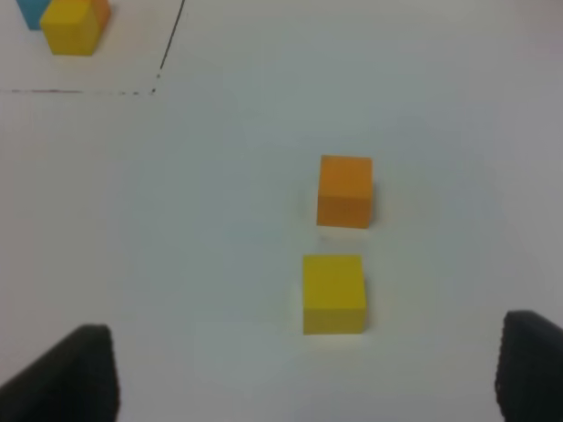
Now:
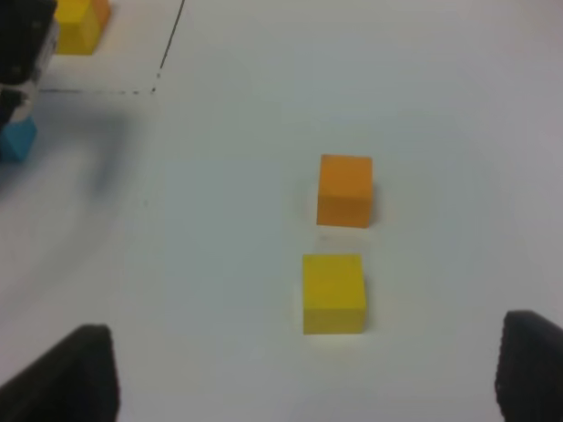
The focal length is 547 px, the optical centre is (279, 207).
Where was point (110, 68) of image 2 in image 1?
[109, 69]
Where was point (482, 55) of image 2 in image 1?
[481, 56]
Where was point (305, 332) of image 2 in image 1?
[305, 332]
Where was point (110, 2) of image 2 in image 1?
[110, 3]
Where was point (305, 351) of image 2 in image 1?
[305, 351]
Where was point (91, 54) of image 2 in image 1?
[90, 54]
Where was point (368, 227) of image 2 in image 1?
[368, 227]
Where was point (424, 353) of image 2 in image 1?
[425, 353]
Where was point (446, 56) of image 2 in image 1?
[445, 57]
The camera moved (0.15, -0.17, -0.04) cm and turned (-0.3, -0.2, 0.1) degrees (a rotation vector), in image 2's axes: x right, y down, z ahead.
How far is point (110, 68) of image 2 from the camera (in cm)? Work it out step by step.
Match in image 1: (109, 69)
Lens distortion: small
With the camera's turn undone = (109, 69) rotated by (0.3, 0.2, -0.1) degrees = (111, 66)
Disparity in y = 66 - 68 = -2 px, too small to triangulate
Depth by eye ≈ 56.7 cm
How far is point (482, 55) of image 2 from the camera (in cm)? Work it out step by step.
Match in image 1: (481, 56)
Lens distortion: small
With the camera's turn undone = (481, 56) rotated by (0.3, 0.2, -0.1) degrees = (483, 52)
Disparity in y = 52 - 55 = -3 px, too small to triangulate
Depth by eye ≈ 54.5 cm
